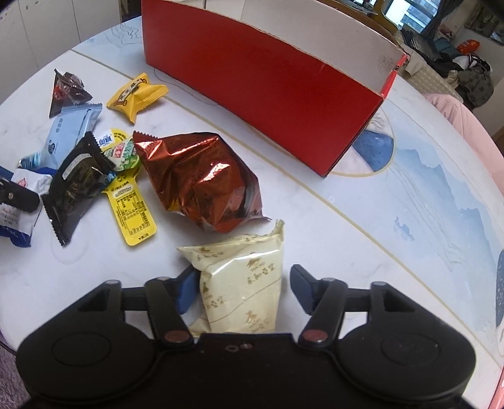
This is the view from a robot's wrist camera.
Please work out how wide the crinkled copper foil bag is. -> 6cm
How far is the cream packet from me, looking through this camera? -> 12cm
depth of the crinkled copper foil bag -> 13cm
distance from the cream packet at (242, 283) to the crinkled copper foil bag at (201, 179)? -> 6cm
